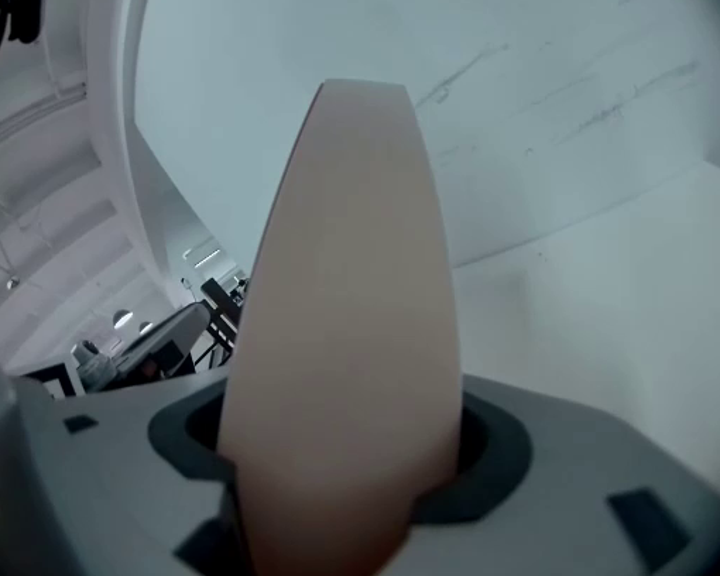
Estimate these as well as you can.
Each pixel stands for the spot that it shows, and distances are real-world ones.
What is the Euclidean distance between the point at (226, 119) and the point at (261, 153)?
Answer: Roughly 15.9 cm.
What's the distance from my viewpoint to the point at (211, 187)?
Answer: Maybe 61.5 cm.
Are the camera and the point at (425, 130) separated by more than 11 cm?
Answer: Yes
